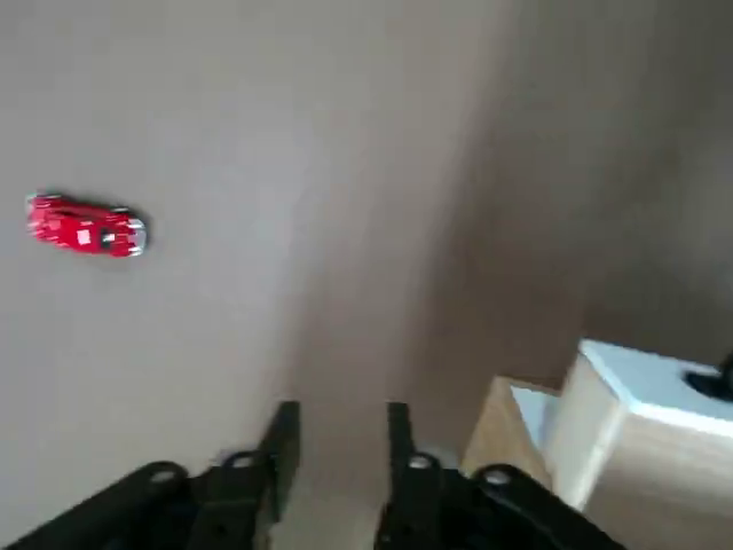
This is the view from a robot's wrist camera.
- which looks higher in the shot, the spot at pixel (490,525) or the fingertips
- The fingertips are higher in the shot.
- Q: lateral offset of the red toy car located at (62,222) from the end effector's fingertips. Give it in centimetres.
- Looks like 28.4 cm left.
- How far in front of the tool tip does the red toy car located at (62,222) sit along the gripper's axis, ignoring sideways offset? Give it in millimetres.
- That'd be 265 mm.
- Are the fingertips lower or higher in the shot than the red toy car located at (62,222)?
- The fingertips are lower in the shot.
